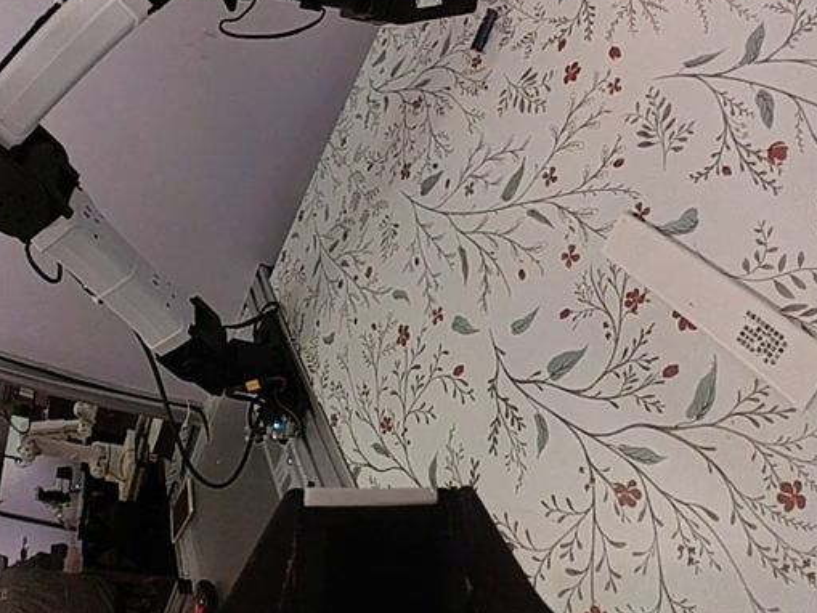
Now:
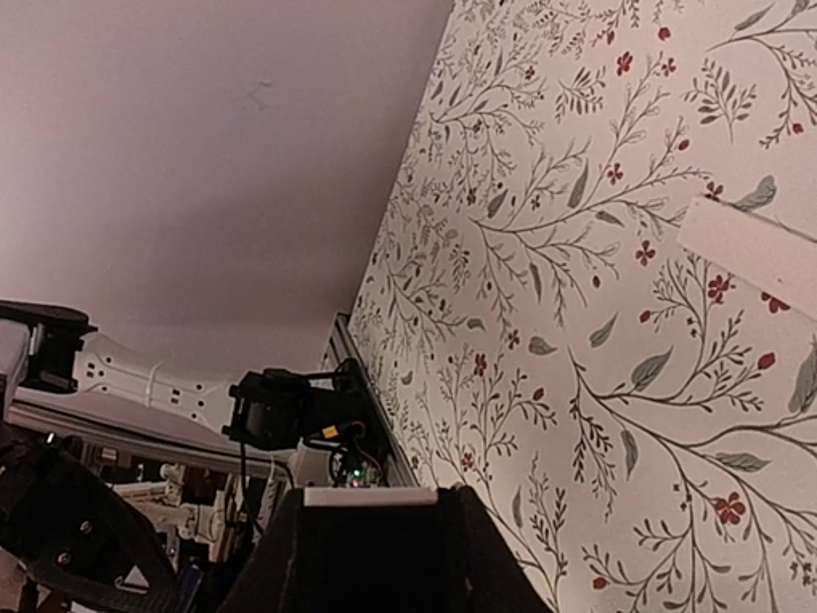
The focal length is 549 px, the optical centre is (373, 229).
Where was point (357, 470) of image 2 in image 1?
[276, 423]
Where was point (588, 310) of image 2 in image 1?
[511, 299]
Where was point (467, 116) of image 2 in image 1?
[408, 91]
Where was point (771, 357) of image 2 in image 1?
[675, 368]
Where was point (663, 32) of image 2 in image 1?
[614, 52]
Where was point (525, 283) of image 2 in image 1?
[453, 264]
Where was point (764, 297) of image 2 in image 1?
[675, 315]
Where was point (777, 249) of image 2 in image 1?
[692, 275]
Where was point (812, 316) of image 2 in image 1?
[716, 339]
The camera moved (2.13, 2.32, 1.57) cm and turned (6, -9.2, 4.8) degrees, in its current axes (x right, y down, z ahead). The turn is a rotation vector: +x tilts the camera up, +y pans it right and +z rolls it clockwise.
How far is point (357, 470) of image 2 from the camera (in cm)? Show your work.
Same point in image 1: (276, 423)
Lens distortion: too large to triangulate
Depth ≈ 54.2 cm
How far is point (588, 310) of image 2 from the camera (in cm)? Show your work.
Same point in image 1: (511, 299)
Lens distortion: too large to triangulate
Depth ≈ 31.6 cm
